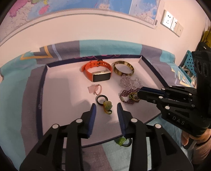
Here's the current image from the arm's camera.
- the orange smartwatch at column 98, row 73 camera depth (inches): 6.6
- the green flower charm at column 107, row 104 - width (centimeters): 1.4
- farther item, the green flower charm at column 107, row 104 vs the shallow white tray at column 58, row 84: shallow white tray
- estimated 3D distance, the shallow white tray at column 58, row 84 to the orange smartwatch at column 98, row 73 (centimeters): 9.6
